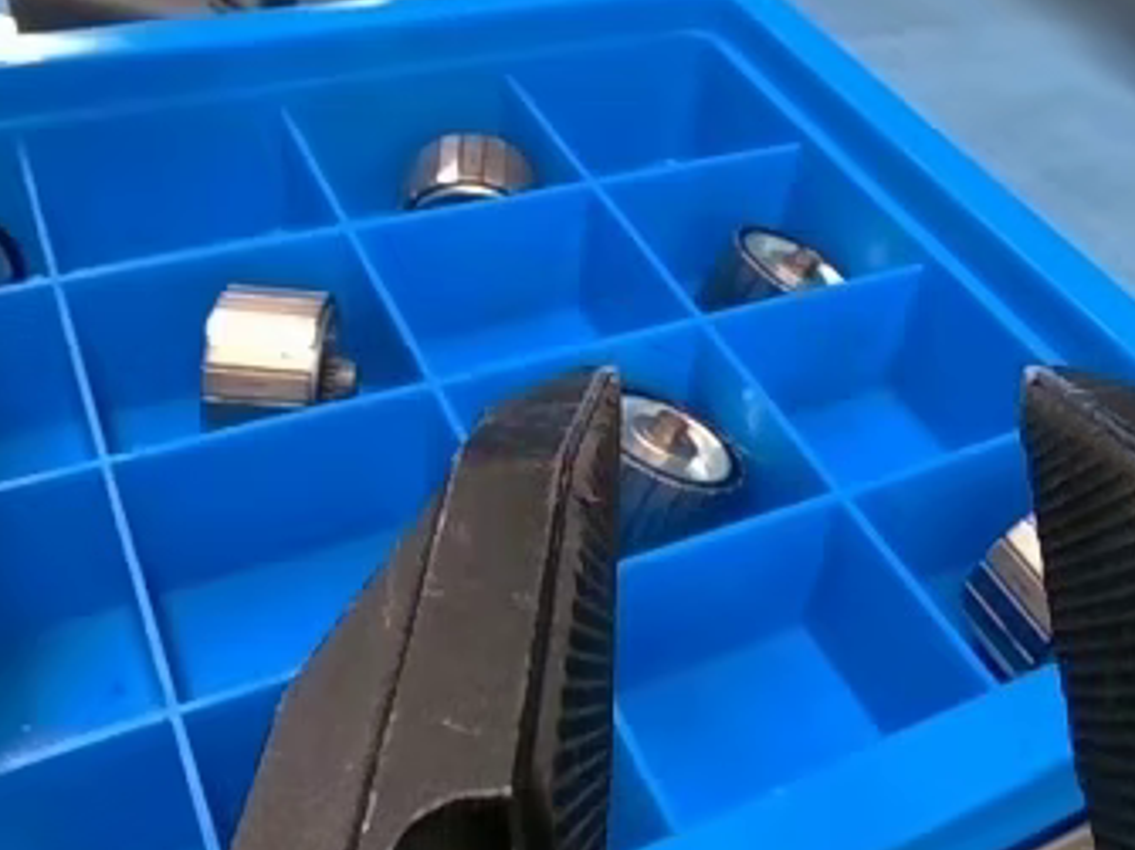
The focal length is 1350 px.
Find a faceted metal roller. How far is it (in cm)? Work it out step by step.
Pixel: (459, 171)
Opposite edges: (407, 175), (525, 159)
Apparent size = sqrt((525 - 407)^2 + (175 - 159)^2) = 119 px
Real size: about 2.7 cm
Distance = focal length * real size / apparent size = 1350 * 2.7 / 119 = 30.6 cm
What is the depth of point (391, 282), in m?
0.278
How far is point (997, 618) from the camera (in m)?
0.227
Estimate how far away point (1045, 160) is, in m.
0.401
